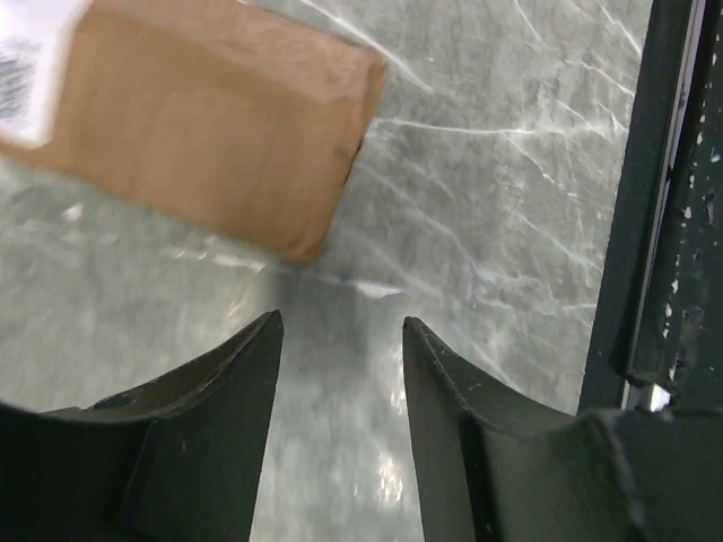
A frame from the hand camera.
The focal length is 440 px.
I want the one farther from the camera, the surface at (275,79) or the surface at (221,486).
the surface at (275,79)

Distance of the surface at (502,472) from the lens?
2.0 inches

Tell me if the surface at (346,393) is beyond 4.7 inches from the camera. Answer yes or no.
yes

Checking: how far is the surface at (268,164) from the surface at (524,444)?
4.2 inches

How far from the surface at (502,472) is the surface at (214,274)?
6.9 inches

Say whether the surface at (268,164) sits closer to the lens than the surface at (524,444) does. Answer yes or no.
no

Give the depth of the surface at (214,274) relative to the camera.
8.0 inches

